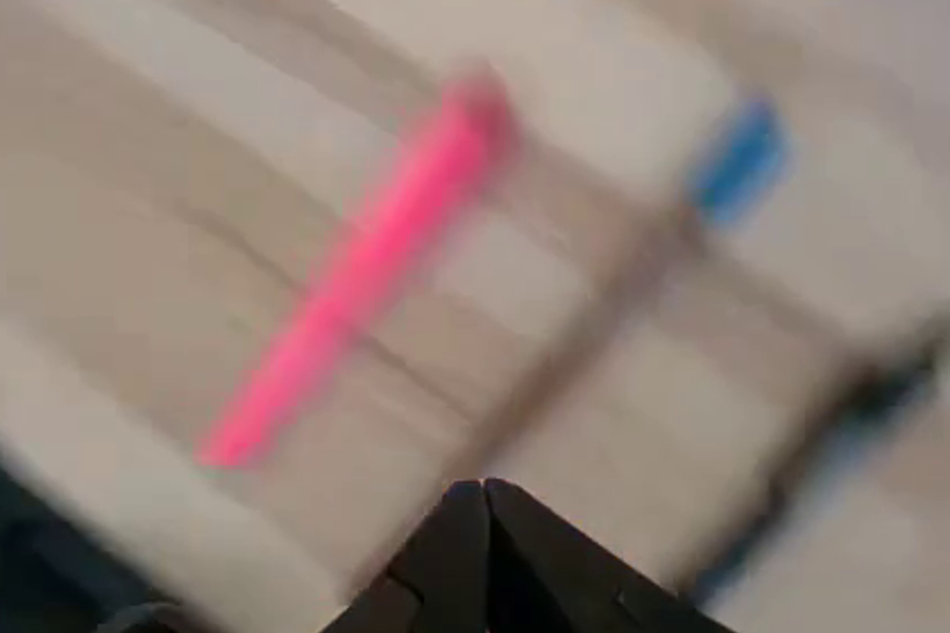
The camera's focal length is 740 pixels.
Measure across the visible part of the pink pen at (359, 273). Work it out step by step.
Real span ≈ 13.8 cm
Edges: (210, 464), (502, 91)
Span in pixels = sqrt((502 - 210)^2 + (464 - 91)^2) = 474 px
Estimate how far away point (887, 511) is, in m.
0.175
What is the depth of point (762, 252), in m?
0.176
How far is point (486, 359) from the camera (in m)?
0.199
